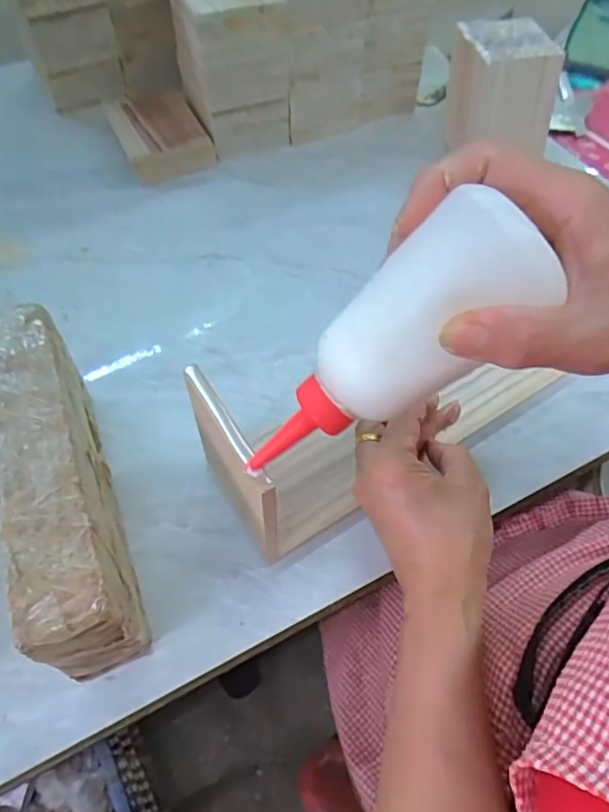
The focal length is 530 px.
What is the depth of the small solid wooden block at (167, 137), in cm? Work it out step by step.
Endpoints: (140, 95), (180, 175)
Actual span ≈ 9.9 cm
Span in the image = √((180 − 140)² + (175 − 95)²) = 89 px
Depth = focal length × actual span / span in the image = 530 × 9.9 / 89 = 59.0 cm
